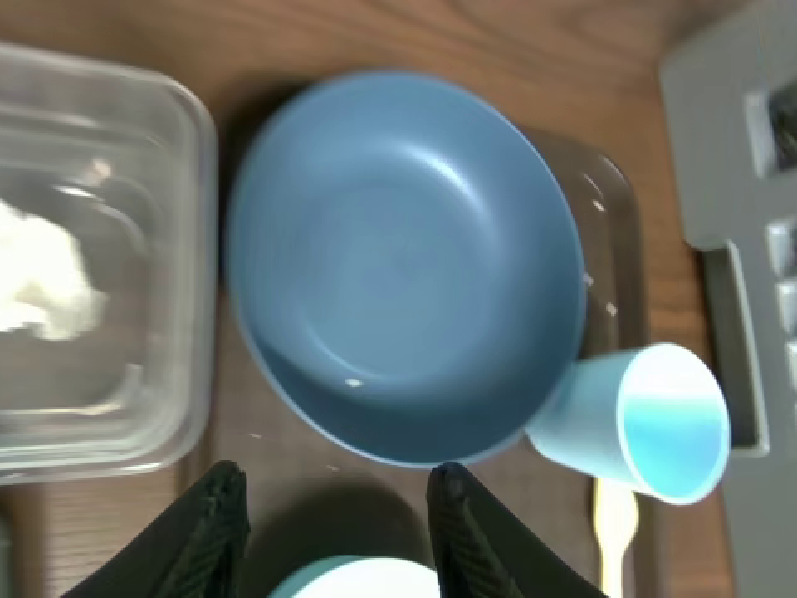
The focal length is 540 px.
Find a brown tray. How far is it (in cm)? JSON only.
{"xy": [337, 504], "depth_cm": 28.6}
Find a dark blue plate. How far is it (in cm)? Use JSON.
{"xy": [407, 288], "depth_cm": 31.8}
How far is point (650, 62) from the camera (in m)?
0.434
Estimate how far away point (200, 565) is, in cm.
6.6
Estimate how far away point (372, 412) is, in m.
0.289
